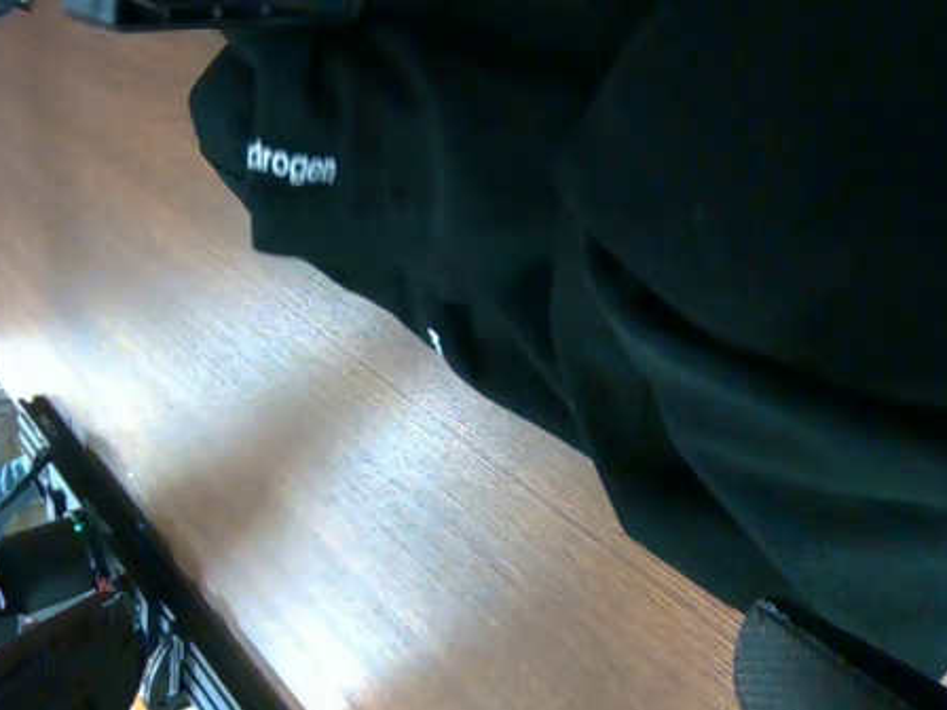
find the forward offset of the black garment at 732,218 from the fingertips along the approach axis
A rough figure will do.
Estimated 8 cm.
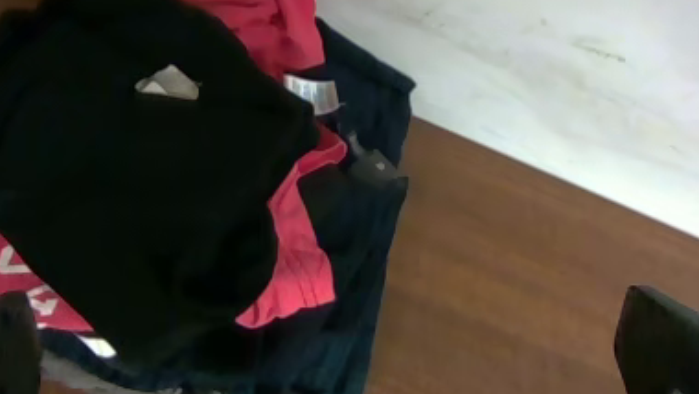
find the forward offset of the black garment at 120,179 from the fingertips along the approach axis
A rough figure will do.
Estimated 19 cm.
